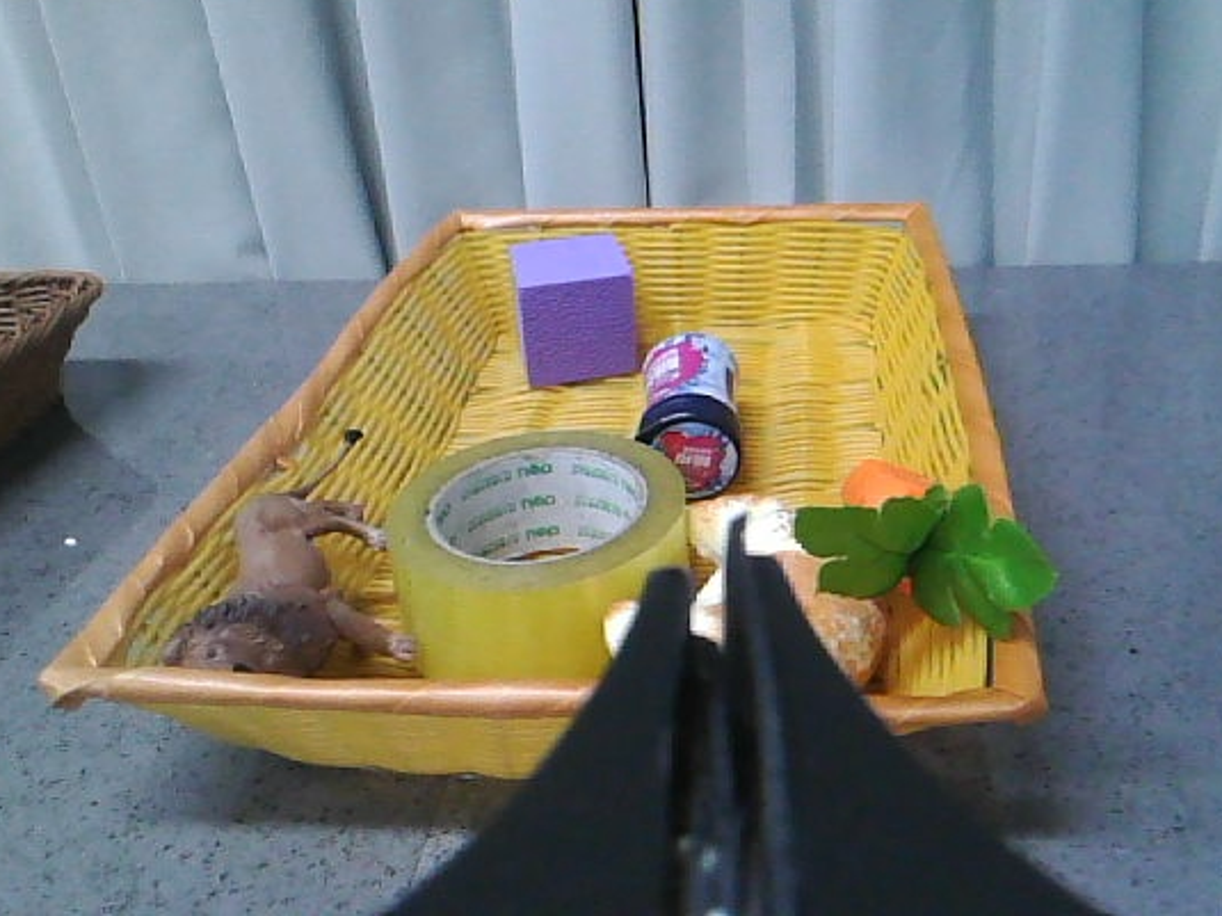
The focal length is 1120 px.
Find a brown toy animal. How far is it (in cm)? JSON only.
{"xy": [268, 597], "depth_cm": 37.8}
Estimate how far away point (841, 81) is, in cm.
73.5
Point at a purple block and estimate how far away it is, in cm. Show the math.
Position in the image: (574, 304)
Edge pixels: (568, 238), (585, 381)
Size in pixels = sqrt((585 - 568)^2 + (381 - 238)^2) = 144 px
True size ≈ 8.0 cm
Depth = focal length * true size / size in pixels = 1120 * 8.0 / 144 = 62.2 cm
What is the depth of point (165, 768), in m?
0.385
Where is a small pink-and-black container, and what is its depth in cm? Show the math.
Position in the image: (695, 414)
Edge pixels: (642, 415), (738, 415)
Size in pixels = 738 - 642 = 96 px
True size ≈ 4.3 cm
Depth = focal length * true size / size in pixels = 1120 * 4.3 / 96 = 50.2 cm
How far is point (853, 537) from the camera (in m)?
0.335
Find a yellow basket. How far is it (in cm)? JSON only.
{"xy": [958, 391], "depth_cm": 45.6}
